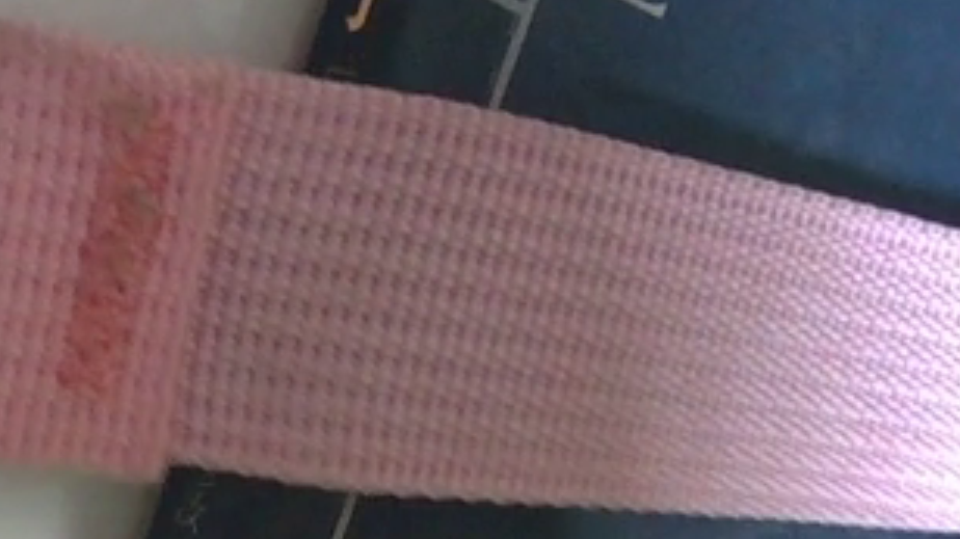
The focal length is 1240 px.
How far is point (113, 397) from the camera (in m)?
0.076
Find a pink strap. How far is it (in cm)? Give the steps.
Pixel: (590, 328)
Endpoints: (615, 506), (665, 158)
Span in pixels = √((665 − 615)² + (506 − 158)²) = 352 px
Real span ≈ 2.5 cm
Distance from the camera = focal length × real span ÷ span in pixels = 1240 × 2.5 ÷ 352 = 8.8 cm
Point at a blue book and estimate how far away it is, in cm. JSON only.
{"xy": [840, 35], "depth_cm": 9.3}
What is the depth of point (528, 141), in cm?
8.0
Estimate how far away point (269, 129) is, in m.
0.074
